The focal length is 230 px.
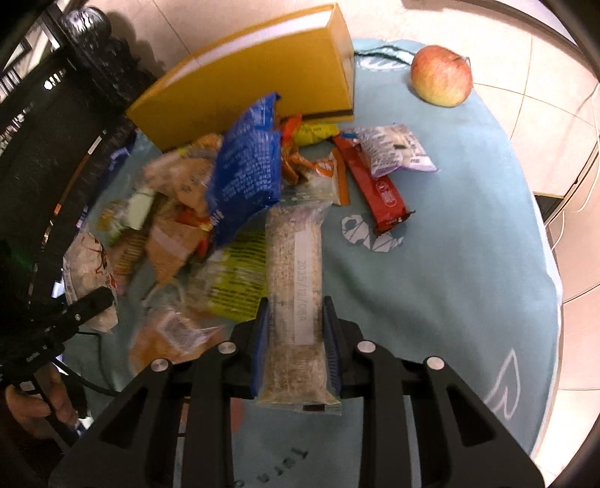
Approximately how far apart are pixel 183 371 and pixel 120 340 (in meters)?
0.24

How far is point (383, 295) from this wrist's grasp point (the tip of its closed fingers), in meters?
0.06

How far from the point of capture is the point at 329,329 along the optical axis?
0.311ft

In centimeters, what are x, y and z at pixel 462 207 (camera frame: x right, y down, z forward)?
(13.1, -3.0, 14.8)

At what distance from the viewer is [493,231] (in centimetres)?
13.1

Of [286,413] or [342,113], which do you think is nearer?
[286,413]

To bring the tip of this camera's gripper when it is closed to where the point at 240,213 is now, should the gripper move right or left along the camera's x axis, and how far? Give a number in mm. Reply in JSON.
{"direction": "left", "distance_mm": 39}

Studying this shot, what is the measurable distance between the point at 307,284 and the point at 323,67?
7.92 inches

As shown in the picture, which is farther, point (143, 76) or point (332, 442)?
point (143, 76)

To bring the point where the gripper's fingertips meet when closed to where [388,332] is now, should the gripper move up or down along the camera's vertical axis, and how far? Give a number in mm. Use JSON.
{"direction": "down", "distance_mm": 19}

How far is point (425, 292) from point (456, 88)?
8.65 inches

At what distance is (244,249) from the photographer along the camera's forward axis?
0.18 m

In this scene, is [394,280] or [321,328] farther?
[394,280]

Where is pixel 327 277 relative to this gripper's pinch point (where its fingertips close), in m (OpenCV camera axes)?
(0.021, -0.013, 0.037)

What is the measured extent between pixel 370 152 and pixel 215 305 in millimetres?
172

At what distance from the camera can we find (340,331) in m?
0.09

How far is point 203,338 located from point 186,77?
274 mm

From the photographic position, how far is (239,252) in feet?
0.59

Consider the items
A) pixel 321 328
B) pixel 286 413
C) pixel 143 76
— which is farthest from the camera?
pixel 143 76

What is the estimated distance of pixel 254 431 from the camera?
12.8 cm

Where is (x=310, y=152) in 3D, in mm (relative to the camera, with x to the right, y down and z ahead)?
(13, -96, 226)

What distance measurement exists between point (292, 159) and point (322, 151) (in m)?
0.05

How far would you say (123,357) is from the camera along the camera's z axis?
0.19 metres

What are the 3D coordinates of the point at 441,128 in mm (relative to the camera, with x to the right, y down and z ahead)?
(153, -124, 187)

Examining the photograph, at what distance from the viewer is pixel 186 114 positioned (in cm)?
24.9

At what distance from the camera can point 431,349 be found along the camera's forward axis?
11.7 centimetres

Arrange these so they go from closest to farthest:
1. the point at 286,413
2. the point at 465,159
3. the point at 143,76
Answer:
1. the point at 286,413
2. the point at 465,159
3. the point at 143,76
